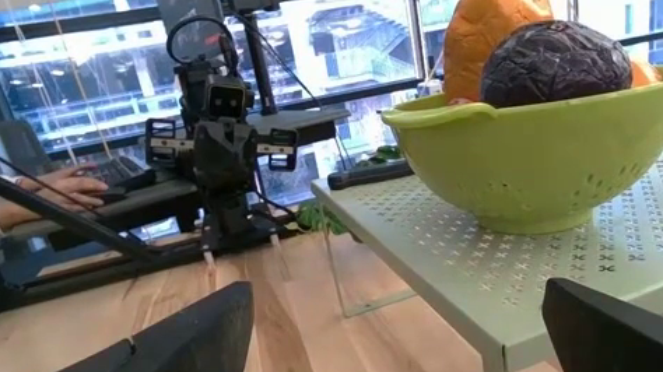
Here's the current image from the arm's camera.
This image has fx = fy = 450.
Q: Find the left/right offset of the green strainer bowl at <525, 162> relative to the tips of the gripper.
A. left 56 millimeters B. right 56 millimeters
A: B.
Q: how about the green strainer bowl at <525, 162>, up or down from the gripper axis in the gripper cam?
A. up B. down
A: A.
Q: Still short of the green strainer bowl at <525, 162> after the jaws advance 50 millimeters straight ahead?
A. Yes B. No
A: A.
